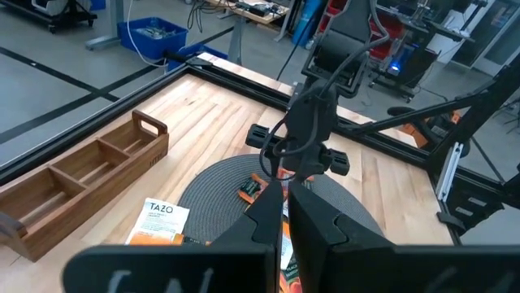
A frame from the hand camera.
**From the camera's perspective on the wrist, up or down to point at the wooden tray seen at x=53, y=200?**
Head down to aim at the wooden tray seen at x=53, y=200.

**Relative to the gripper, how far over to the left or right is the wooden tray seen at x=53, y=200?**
From here, 295 mm left.

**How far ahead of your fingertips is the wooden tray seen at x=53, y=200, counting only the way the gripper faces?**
The wooden tray seen at x=53, y=200 is 211 mm ahead.

